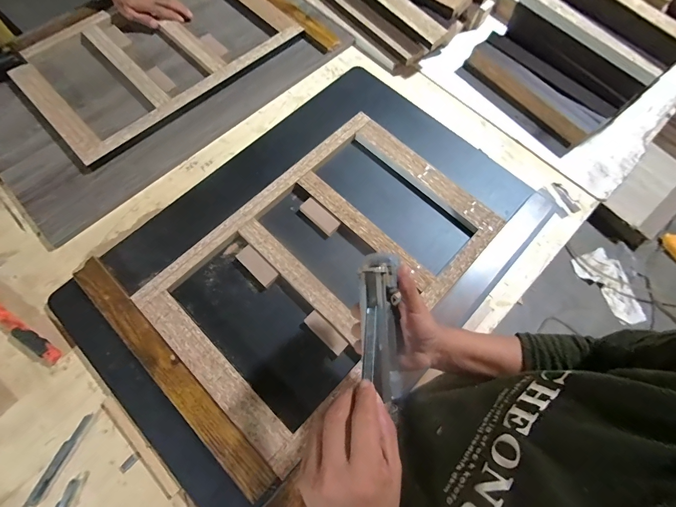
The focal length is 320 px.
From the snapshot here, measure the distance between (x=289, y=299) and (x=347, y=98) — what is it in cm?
47.0

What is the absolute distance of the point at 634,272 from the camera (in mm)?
1554

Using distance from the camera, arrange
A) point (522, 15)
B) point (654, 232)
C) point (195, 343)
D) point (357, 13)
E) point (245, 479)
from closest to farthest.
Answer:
point (245, 479), point (195, 343), point (522, 15), point (357, 13), point (654, 232)

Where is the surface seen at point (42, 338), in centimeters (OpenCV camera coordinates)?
(-49.6, 14.2, 53.8)

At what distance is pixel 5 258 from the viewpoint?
1.944ft

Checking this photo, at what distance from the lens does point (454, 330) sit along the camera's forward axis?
393 millimetres

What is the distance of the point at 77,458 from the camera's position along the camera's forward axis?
0.48 meters

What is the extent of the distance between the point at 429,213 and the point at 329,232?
0.666 ft

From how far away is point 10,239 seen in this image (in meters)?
0.61

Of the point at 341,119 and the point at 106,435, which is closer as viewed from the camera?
the point at 106,435

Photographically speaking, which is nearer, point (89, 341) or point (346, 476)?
point (346, 476)

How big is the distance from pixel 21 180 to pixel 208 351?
0.54m

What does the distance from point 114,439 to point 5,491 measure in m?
0.16

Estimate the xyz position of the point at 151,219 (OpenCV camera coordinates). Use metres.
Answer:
(-0.367, -0.067, 0.631)

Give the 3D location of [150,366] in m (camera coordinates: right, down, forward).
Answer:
(-0.296, 0.179, 0.507)

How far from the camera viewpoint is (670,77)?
86.0cm

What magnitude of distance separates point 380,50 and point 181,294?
2.334 feet

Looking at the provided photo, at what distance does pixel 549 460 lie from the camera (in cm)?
21.4

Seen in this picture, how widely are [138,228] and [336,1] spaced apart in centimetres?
72.6

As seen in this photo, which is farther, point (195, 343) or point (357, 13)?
point (357, 13)

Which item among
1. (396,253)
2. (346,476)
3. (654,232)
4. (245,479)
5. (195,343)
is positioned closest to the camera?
(346,476)

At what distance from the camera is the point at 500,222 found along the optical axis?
1.974 ft

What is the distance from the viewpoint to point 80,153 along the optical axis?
637 mm
